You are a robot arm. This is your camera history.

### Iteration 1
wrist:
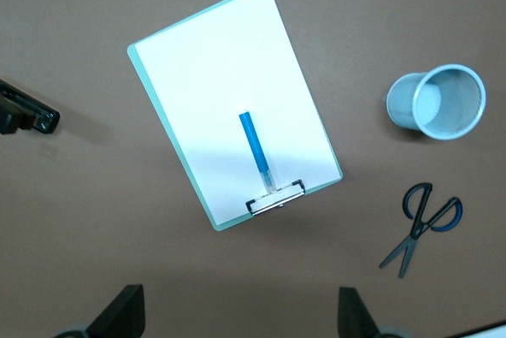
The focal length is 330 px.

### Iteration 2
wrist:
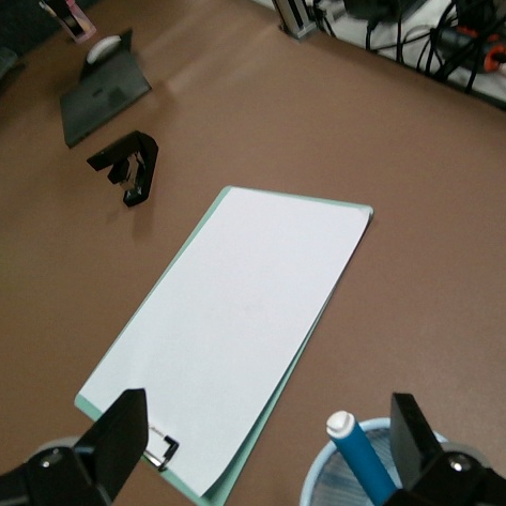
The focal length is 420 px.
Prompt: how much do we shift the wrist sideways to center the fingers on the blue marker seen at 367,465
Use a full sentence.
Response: The left-right offset of the blue marker seen at 367,465 with respect to the end effector is 0.043 m to the right.

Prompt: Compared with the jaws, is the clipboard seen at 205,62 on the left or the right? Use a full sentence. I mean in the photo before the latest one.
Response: To center on the clipboard seen at 205,62, the arm must translate left.

